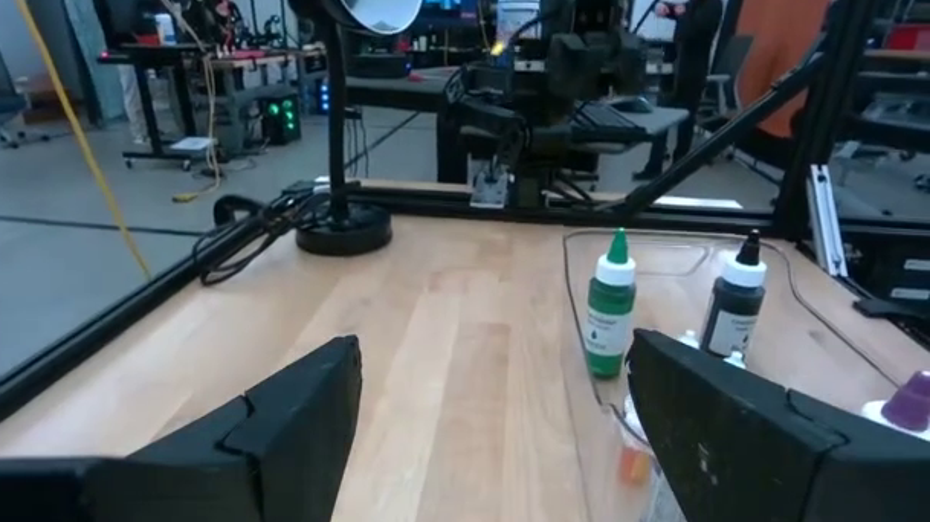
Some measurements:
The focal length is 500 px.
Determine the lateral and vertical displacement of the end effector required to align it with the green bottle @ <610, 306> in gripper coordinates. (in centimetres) Shift 11.3 centimetres right and 10.5 centimetres down.
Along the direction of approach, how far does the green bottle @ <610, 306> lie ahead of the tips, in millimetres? 240 millimetres ahead.
